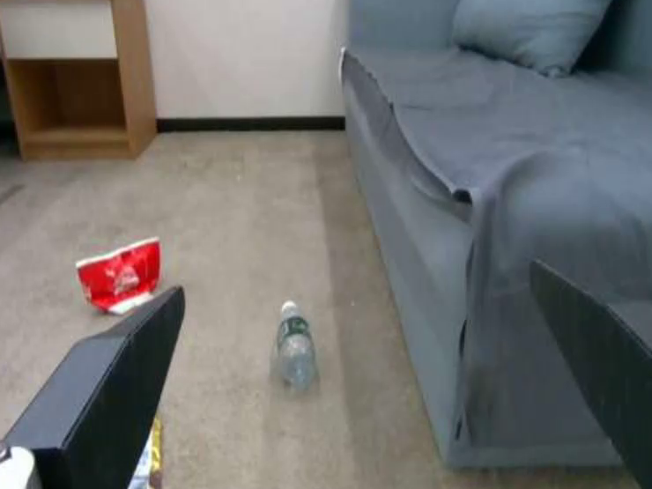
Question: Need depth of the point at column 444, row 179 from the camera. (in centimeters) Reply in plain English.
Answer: The distance from the camera to the point at column 444, row 179 is 50.0 centimetres.

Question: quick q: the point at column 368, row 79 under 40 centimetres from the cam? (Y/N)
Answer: N.

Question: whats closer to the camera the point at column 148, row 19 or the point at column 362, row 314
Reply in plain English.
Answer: Of the two, the point at column 148, row 19 and the point at column 362, row 314, the one nearest the camera is the point at column 362, row 314.

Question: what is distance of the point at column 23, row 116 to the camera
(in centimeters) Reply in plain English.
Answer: From the lens, the point at column 23, row 116 is about 151.2 centimetres away.

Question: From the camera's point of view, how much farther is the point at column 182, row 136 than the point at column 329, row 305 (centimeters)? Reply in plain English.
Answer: Taking the point at column 329, row 305 as the reference, the point at column 182, row 136 is farther away by 93.4 centimetres.

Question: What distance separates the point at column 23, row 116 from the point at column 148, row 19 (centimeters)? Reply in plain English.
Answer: The distance from the point at column 23, row 116 to the point at column 148, row 19 is 53.7 centimetres.

